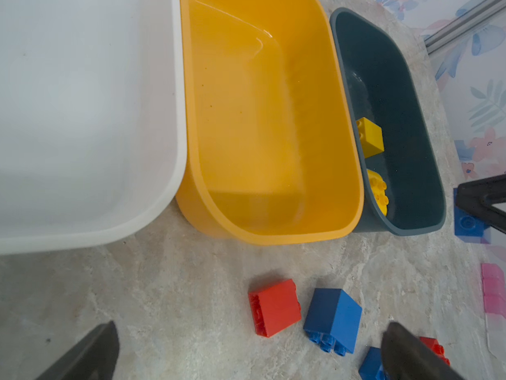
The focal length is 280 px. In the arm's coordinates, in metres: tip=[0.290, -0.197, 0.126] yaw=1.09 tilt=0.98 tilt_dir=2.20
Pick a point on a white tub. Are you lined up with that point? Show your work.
White tub: at (24, 133)
Going straight down, the gripper lands at: (151, 318)
Offset right in the picture: about -0.091 m
Offset up in the picture: about 0.100 m
Picture right, in the arm's axes = (cos(yaw), sin(yaw)) = (cos(1.09), sin(1.09)) = (0.462, 0.887)
Picture up, in the arm's axes = (-sin(yaw), cos(yaw)) = (-0.887, 0.462)
Move = offset right * picture right + offset up * picture up = -0.091 * (0.462, 0.887) + 0.100 * (-0.887, 0.462) = (-0.131, -0.035) m
Goal = tip + move = (0.290, -0.197) + (-0.131, -0.035) = (0.159, -0.232) m
Length of the move = sqrt((-0.131)^2 + (-0.035)^2) = 0.136 m
Lined up (within 0.02 m)? 0.136 >= 0.02, so no
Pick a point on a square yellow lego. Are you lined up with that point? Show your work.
Square yellow lego: at (371, 139)
Going straight down, the gripper lands at: (151, 318)
Offset right in the picture: about 0.233 m
Offset up in the picture: about 0.176 m
Picture right, in the arm's axes = (cos(yaw), sin(yaw)) = (cos(1.09), sin(1.09)) = (0.462, 0.887)
Picture up, in the arm's axes = (-sin(yaw), cos(yaw)) = (-0.887, 0.462)
Move = offset right * picture right + offset up * picture up = 0.233 * (0.462, 0.887) + 0.176 * (-0.887, 0.462) = (-0.048, 0.288) m
Goal = tip + move = (0.290, -0.197) + (-0.048, 0.288) = (0.242, 0.091) m
Length of the move = sqrt((-0.048)^2 + 0.288^2) = 0.292 m
Lined up (within 0.02 m)? 0.292 >= 0.02, so no
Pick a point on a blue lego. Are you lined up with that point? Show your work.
Blue lego: at (330, 328)
Going straight down, the gripper lands at: (151, 318)
Offset right in the picture: about 0.139 m
Offset up in the picture: about -0.012 m
Picture right, in the arm's axes = (cos(yaw), sin(yaw)) = (cos(1.09), sin(1.09)) = (0.462, 0.887)
Picture up, in the arm's axes = (-sin(yaw), cos(yaw)) = (-0.887, 0.462)
Move = offset right * picture right + offset up * picture up = 0.139 * (0.462, 0.887) + (-0.012) * (-0.887, 0.462) = (0.075, 0.118) m
Goal = tip + move = (0.290, -0.197) + (0.075, 0.118) = (0.365, -0.079) m
Length of the move = sqrt(0.075^2 + 0.118^2) = 0.140 m
Lined up (within 0.02 m)? 0.140 >= 0.02, so no
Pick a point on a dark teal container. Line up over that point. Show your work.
Dark teal container: at (374, 69)
Going straight down, the gripper lands at: (151, 318)
Offset right in the picture: about 0.270 m
Offset up in the picture: about 0.293 m
Picture right, in the arm's axes = (cos(yaw), sin(yaw)) = (cos(1.09), sin(1.09)) = (0.462, 0.887)
Picture up, in the arm's axes = (-sin(yaw), cos(yaw)) = (-0.887, 0.462)
Move = offset right * picture right + offset up * picture up = 0.270 * (0.462, 0.887) + 0.293 * (-0.887, 0.462) = (-0.135, 0.375) m
Goal = tip + move = (0.290, -0.197) + (-0.135, 0.375) = (0.155, 0.178) m
Length of the move = sqrt((-0.135)^2 + 0.375^2) = 0.399 m
Already lined up (within 0.02 m)? 0.399 >= 0.02, so no
